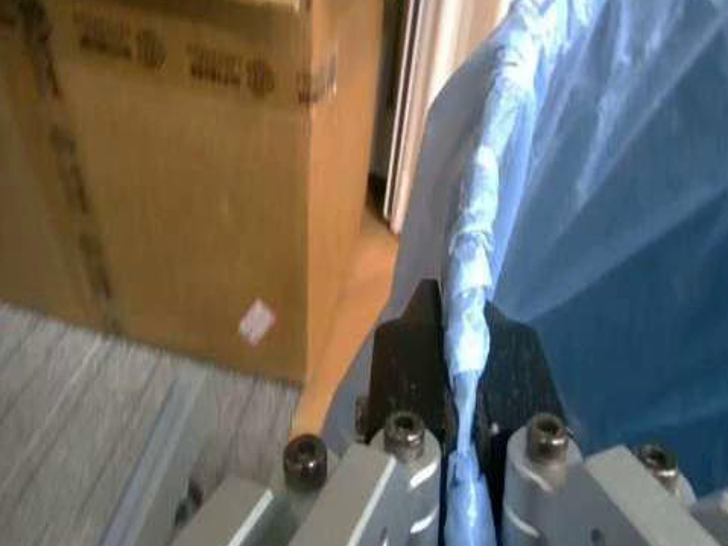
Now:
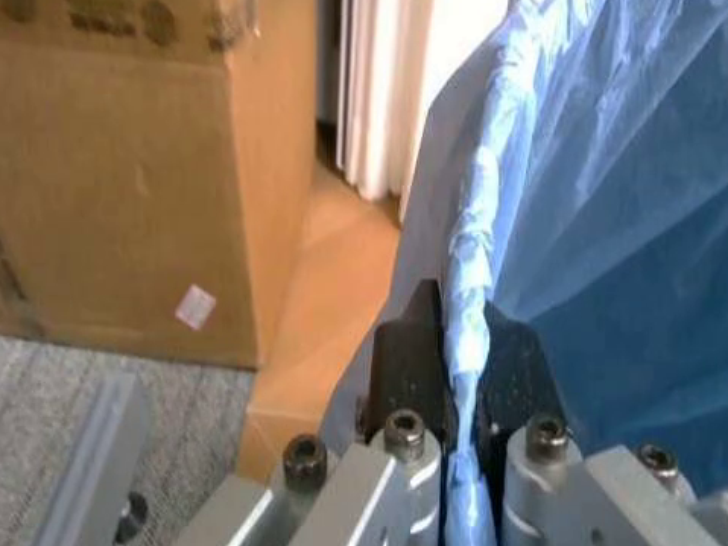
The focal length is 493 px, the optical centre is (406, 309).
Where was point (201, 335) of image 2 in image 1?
[259, 348]
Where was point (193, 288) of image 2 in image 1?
[257, 303]
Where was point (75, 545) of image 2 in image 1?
[151, 505]
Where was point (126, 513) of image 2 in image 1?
[185, 500]
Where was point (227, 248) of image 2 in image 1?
[291, 271]
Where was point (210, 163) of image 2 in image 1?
[286, 196]
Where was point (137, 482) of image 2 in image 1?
[196, 474]
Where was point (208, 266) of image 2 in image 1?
[272, 287]
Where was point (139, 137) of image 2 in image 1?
[230, 168]
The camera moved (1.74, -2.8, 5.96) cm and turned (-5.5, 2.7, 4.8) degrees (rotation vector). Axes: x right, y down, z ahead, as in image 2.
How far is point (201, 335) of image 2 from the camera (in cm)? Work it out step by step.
Same point in image 1: (259, 348)
Lens distortion: small, but non-square pixels can throw off triangulation
Estimated depth ≈ 56.4 cm
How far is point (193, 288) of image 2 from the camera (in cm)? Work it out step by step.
Same point in image 1: (257, 303)
Lens distortion: small
Corrected for the turn = (257, 303) rotated by (5.5, -2.7, -4.8) degrees = (229, 269)
Parallax in x = 229 - 193 = 36 px
Pixels from centre = 229 - 406 = -177 px
Depth = (focal length · move right - pixels from centre · move ahead) / parallax = (493 · 1.74 - (-177) · 5.96) / 36 = (857.82 - (-1054.92)) / 36 = 1912.74 / 36 = 53.1 cm
